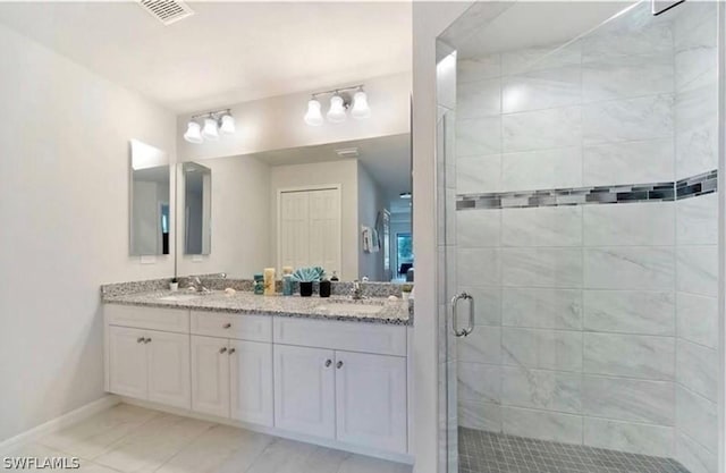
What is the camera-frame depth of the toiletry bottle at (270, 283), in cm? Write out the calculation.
Opposite edges: (269, 267), (269, 295)
Real size across the line of sight: about 21.4 cm
Size in pixels = 295 - 267 = 28 px
Focal length: about 320 px
Depth = focal length * real size / size in pixels = 320 * 21.4 / 28 = 244.6 cm
